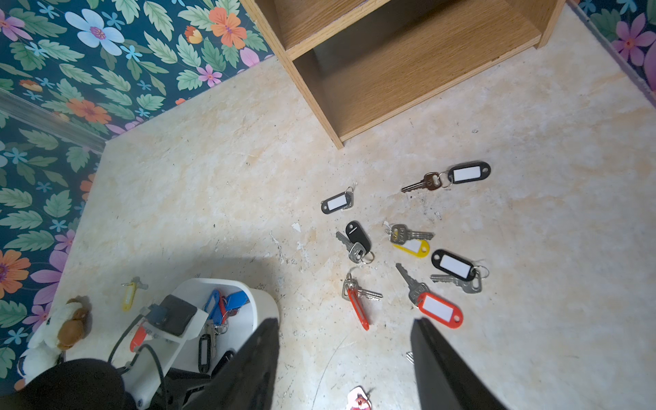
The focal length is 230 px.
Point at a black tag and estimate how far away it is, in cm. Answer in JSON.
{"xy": [356, 234], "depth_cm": 32.1}
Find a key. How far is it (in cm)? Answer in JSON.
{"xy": [401, 234], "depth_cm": 30.1}
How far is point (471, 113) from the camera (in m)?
0.322
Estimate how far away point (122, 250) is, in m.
0.508
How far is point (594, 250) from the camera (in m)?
0.230
